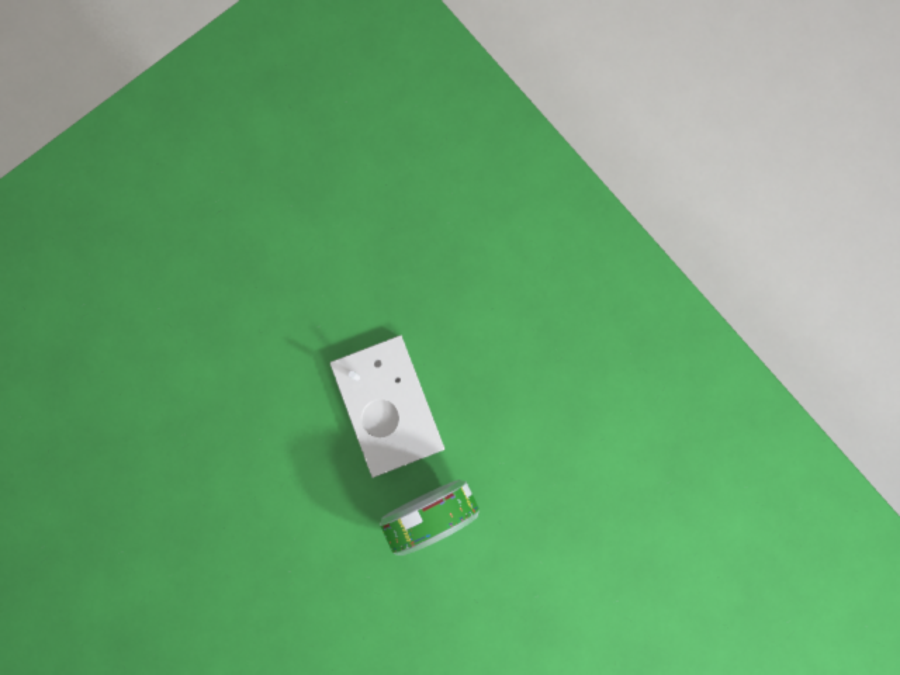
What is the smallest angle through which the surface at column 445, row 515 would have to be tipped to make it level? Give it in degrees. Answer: 21
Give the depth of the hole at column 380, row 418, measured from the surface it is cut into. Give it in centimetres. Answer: 1
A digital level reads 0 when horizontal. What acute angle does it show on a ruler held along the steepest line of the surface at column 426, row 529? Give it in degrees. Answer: 5
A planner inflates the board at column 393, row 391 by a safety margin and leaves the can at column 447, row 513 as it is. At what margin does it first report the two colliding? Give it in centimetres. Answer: 3
